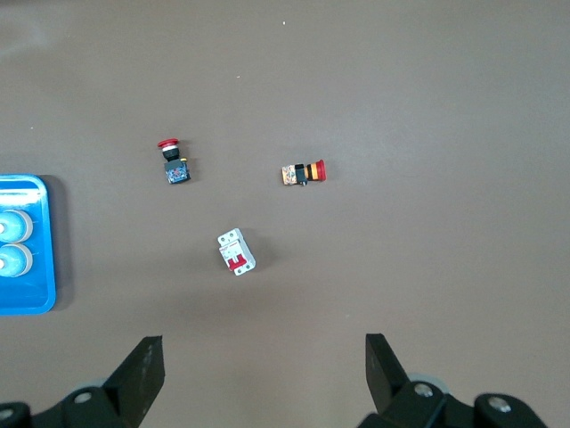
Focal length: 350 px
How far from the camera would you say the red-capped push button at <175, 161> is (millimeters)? 619
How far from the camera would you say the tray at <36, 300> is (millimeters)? 661
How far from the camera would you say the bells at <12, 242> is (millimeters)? 643
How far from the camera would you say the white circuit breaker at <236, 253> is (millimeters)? 592
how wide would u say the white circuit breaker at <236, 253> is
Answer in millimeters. 45
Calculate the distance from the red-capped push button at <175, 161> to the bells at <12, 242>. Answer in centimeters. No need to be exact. 35
